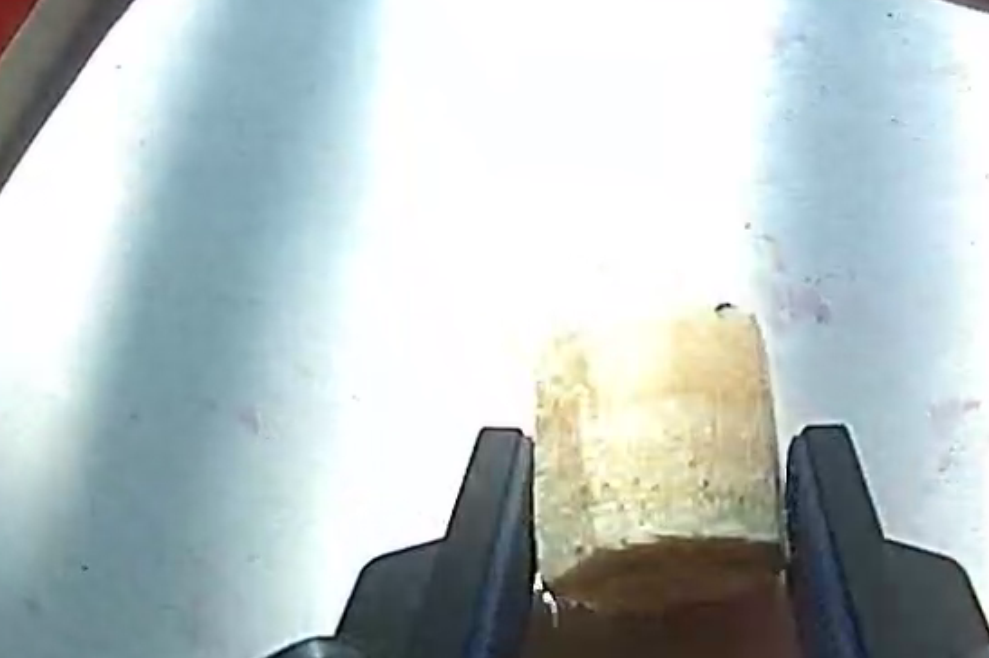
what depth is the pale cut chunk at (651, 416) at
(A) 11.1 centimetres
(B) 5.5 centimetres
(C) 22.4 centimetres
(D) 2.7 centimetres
(A) 11.1 centimetres

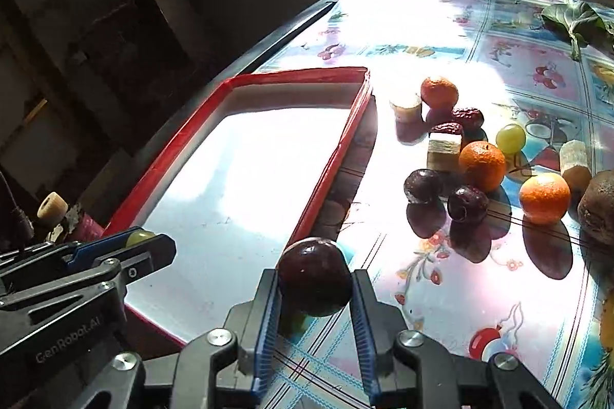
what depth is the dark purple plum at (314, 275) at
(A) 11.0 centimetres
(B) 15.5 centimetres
(A) 11.0 centimetres

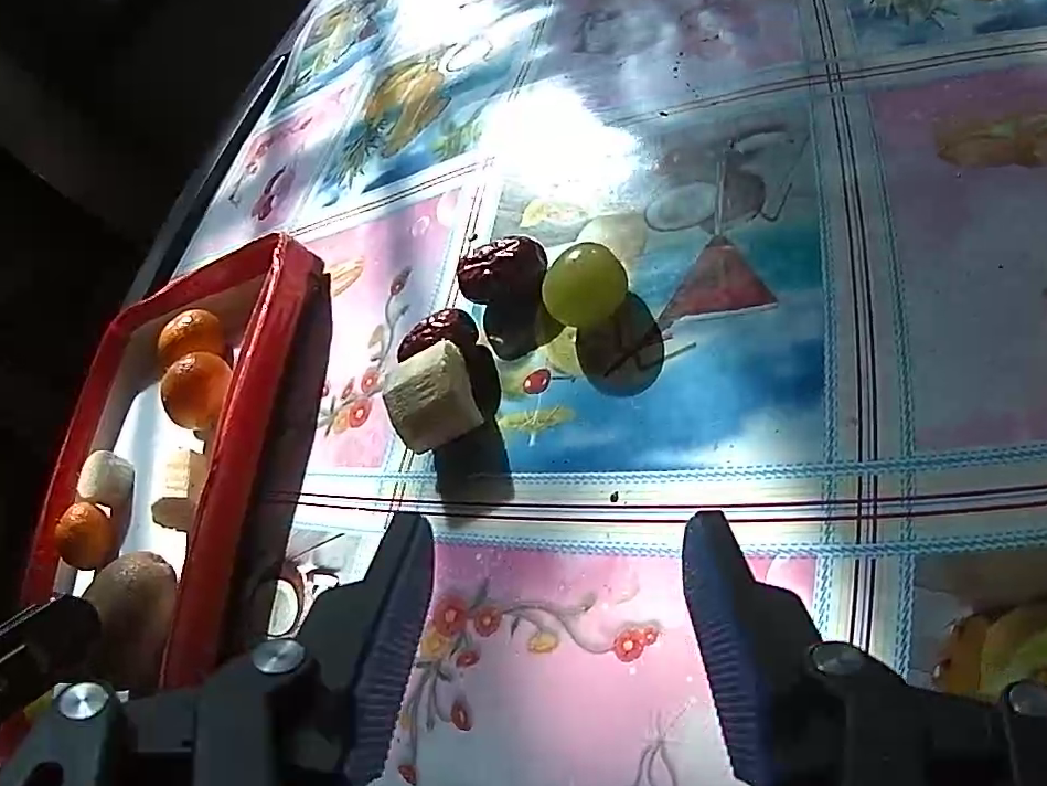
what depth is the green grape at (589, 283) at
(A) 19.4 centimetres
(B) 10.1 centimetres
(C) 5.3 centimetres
(A) 19.4 centimetres

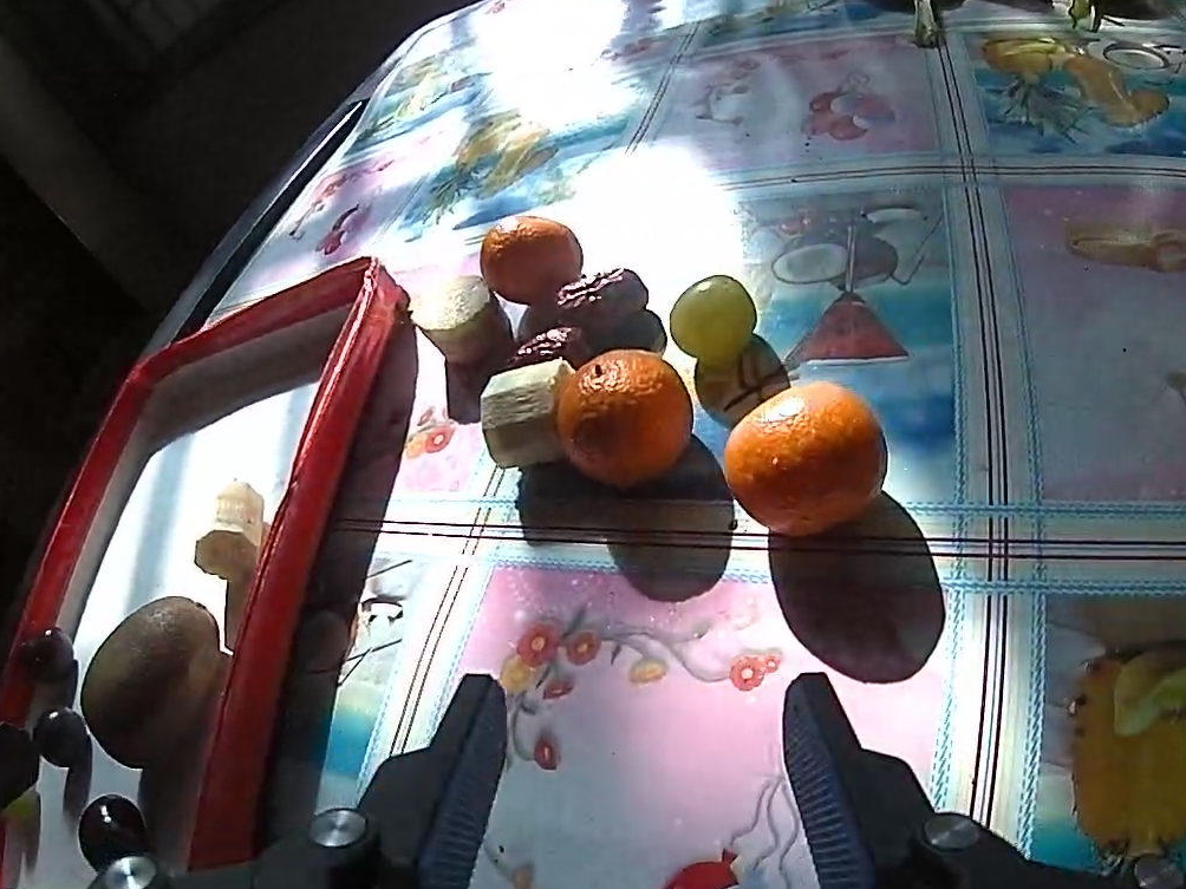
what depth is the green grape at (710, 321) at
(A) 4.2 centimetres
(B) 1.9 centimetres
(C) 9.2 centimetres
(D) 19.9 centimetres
(D) 19.9 centimetres

